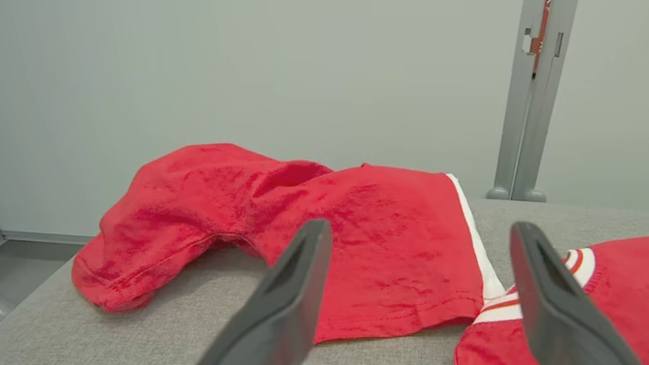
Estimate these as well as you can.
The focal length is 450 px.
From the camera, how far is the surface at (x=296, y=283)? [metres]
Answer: It's roughly 0.088 meters from the lens.
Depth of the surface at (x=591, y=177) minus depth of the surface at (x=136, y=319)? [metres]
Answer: The surface at (x=591, y=177) is 0.382 meters farther back.
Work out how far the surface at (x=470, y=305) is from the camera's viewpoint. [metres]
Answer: 0.270 meters from the camera.
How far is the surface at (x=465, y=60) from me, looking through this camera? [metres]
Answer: I'd say 0.670 meters.
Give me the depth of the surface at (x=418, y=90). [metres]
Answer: That's 0.705 meters.
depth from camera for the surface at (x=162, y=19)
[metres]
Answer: Maybe 0.748 meters.
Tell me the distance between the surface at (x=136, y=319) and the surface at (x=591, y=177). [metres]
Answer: They're about 0.700 meters apart.
